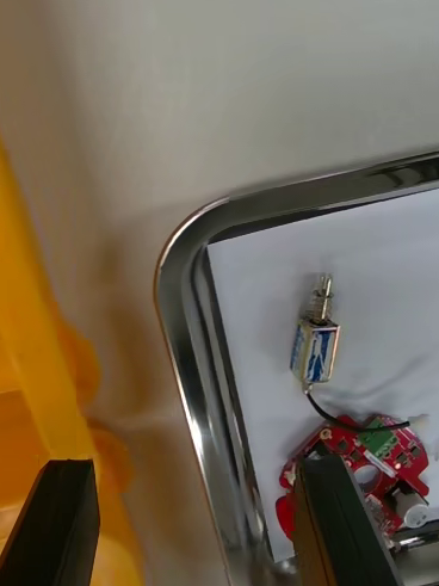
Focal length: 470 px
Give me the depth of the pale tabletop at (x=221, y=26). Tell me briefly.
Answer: Depth: 0.175 metres.
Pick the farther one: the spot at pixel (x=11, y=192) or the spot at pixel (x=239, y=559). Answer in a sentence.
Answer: My answer is the spot at pixel (x=239, y=559).
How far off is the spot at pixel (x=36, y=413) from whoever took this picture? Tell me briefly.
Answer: Depth: 0.157 metres.
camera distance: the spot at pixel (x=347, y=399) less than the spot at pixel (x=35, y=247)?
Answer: no
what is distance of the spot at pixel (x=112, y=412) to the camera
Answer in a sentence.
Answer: That's 0.242 metres.
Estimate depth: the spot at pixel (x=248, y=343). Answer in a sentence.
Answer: The spot at pixel (x=248, y=343) sits about 0.233 metres away.
